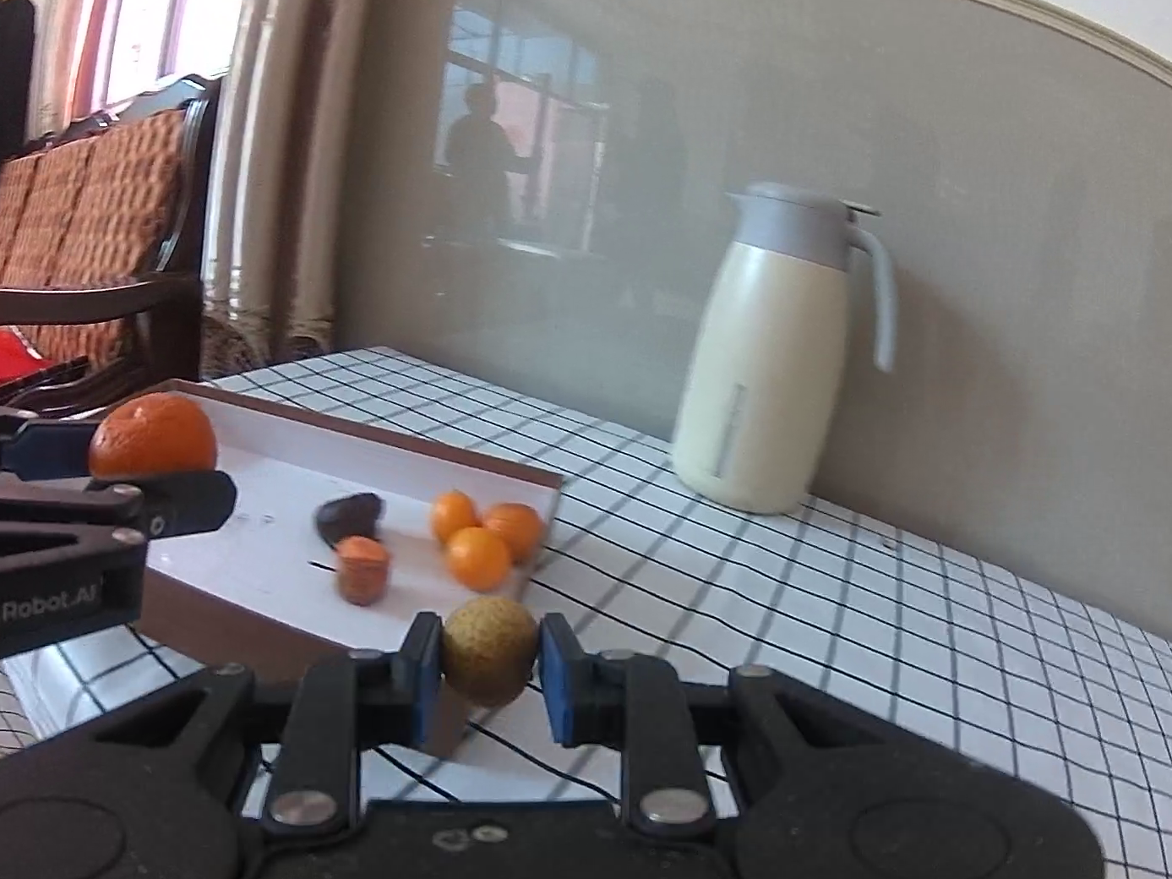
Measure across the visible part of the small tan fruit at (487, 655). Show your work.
True size ≈ 2.4 cm
Edge pixels: (483, 705), (494, 596)
Apparent size = √((494 - 483)² + (705 - 596)²) = 110 px
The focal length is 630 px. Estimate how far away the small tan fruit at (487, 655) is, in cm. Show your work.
Depth = focal length × true size / apparent size = 630 × 2.4 / 110 = 13.7 cm
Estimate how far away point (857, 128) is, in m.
0.465
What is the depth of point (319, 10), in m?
0.658
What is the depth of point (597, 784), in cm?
24.6
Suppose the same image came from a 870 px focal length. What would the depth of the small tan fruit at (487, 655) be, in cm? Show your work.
Depth = focal length × true size / apparent size = 870 × 2.4 / 110 = 19.0 cm
